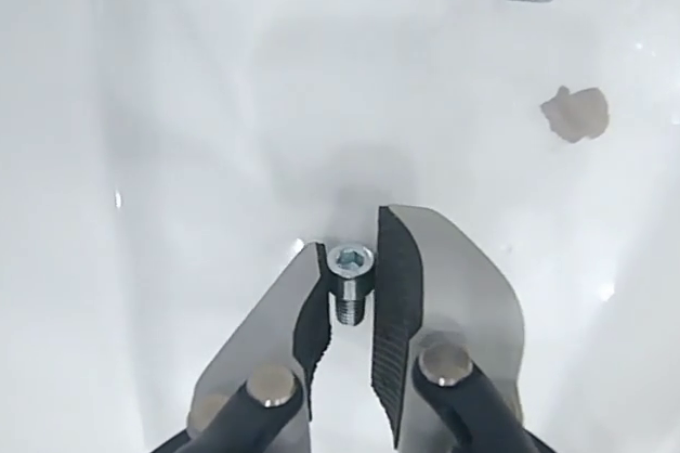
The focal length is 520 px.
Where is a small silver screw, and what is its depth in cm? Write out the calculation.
Position in the image: (351, 263)
Edges: (350, 243), (350, 325)
Size in the image = 325 - 243 = 82 px
Real size ≈ 2.0 cm
Distance = focal length × real size / size in the image = 520 × 2.0 / 82 = 12.7 cm
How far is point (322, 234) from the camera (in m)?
0.13
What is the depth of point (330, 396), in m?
0.17
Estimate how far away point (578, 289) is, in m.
0.13
